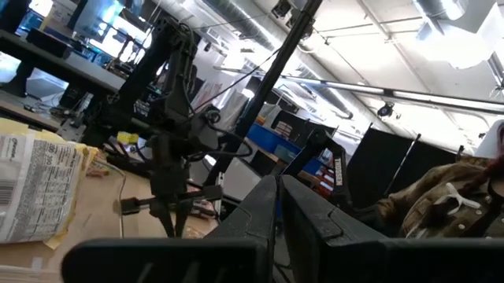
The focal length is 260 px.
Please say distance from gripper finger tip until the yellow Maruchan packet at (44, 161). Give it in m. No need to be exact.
About 0.34 metres.

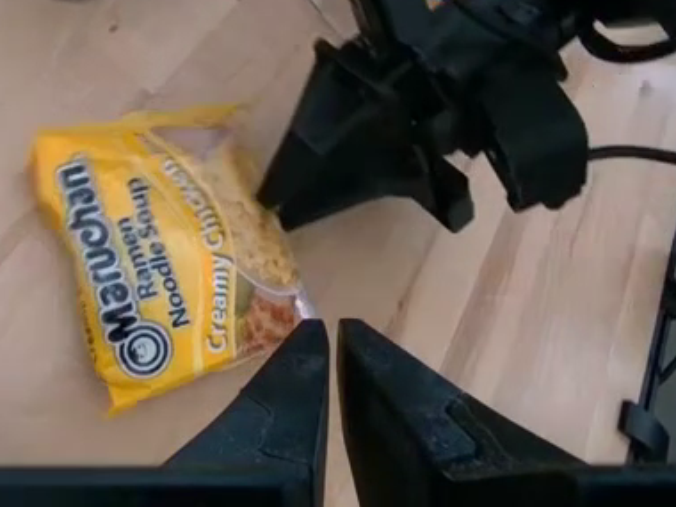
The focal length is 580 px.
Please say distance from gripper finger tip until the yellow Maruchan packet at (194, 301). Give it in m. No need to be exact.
About 0.15 metres.

